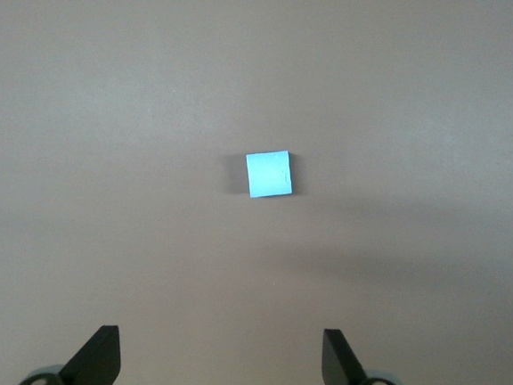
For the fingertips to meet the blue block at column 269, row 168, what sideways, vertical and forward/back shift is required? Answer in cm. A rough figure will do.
right by 5 centimeters, then up by 10 centimeters, then forward by 33 centimeters

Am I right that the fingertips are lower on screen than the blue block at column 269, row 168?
yes

